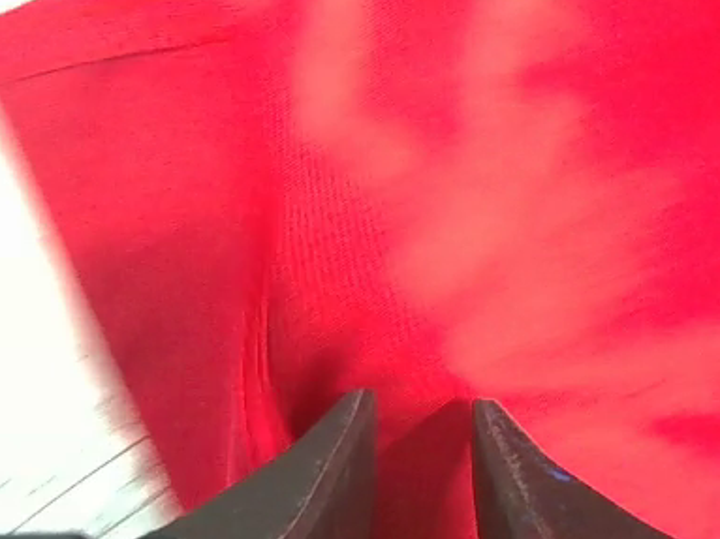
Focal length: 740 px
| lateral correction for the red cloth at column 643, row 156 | right |
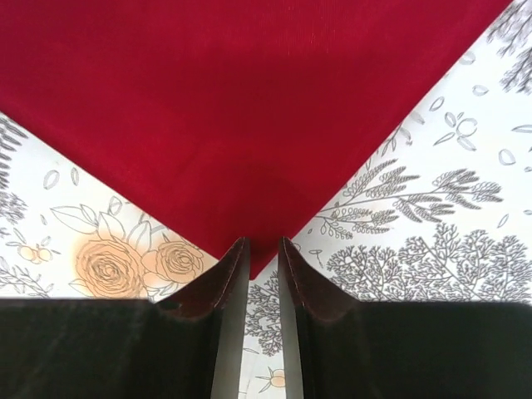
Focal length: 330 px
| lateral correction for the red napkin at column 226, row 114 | left |
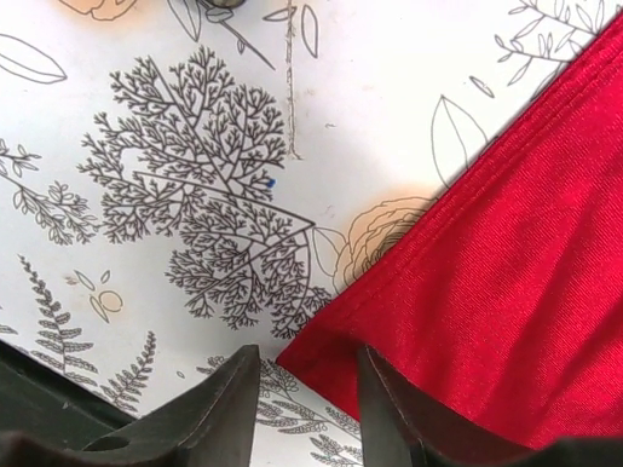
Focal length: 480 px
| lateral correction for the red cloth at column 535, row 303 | right |
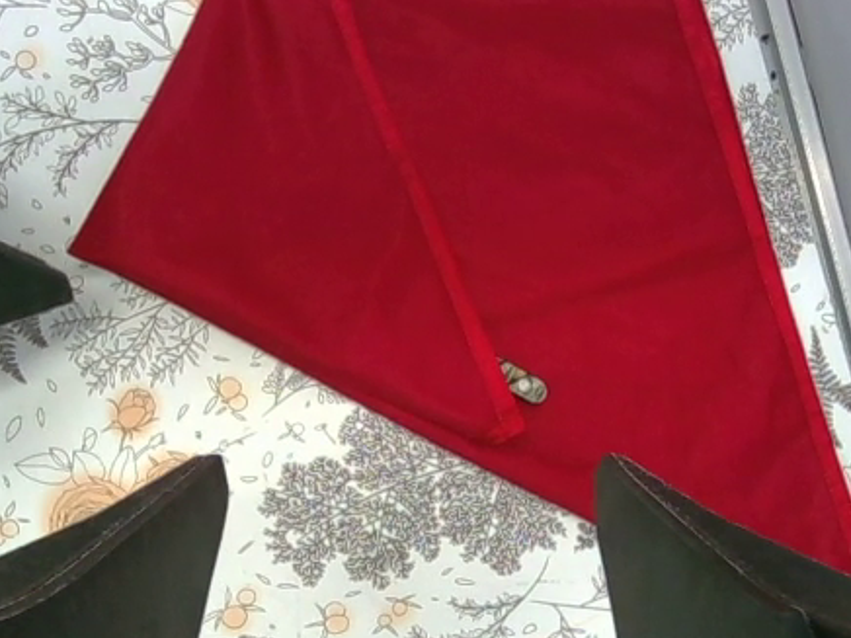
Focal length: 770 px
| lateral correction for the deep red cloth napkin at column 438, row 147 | right |
